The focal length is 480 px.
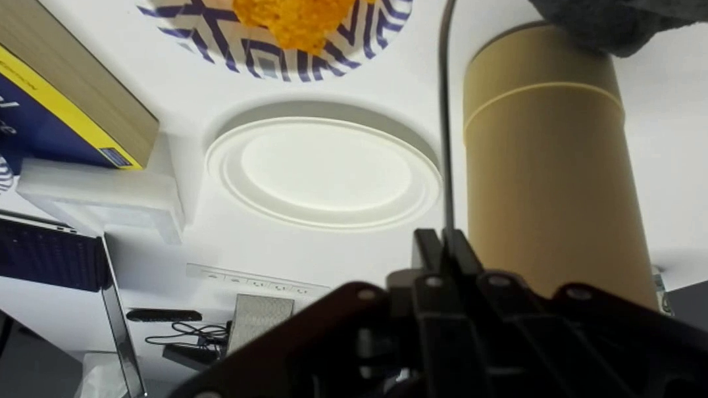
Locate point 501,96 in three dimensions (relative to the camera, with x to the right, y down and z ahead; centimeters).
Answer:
(8.5, -5.9, 27.9)

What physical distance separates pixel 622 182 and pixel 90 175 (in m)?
0.38

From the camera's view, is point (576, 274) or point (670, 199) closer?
point (576, 274)

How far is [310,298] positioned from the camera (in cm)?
89.7

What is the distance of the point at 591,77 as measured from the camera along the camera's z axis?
271 millimetres

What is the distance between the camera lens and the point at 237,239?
0.66m

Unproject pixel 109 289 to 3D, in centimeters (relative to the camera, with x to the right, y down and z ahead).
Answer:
(-44.2, 16.3, 86.6)

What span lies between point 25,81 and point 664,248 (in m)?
0.65

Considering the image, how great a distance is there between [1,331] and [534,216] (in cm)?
240.6

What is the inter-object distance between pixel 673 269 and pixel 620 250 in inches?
19.56

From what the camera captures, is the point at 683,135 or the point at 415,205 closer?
the point at 683,135

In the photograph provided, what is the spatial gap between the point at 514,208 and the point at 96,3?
11.04 inches

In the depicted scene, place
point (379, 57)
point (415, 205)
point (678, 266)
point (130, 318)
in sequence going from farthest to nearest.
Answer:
point (130, 318) → point (678, 266) → point (415, 205) → point (379, 57)

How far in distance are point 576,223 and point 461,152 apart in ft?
0.63

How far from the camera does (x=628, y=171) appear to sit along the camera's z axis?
0.26 m

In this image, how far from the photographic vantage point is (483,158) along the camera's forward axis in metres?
0.28

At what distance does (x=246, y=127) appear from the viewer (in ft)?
1.26

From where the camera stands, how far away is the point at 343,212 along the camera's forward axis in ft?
1.78

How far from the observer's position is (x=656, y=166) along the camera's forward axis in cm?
41.7

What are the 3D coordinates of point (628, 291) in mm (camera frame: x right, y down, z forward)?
(126, 42, 222)

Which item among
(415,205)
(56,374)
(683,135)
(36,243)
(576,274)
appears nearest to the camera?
(576,274)

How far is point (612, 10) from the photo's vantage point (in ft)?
0.80

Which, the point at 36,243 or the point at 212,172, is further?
the point at 36,243
